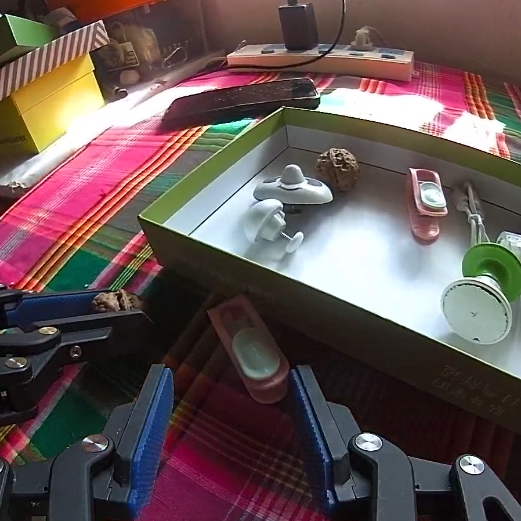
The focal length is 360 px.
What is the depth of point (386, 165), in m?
0.22
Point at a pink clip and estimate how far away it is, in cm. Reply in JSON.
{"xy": [257, 357], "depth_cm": 12.8}
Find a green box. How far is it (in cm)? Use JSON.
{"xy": [389, 302], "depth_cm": 15.4}
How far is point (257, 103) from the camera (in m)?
0.31
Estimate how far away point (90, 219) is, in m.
0.26
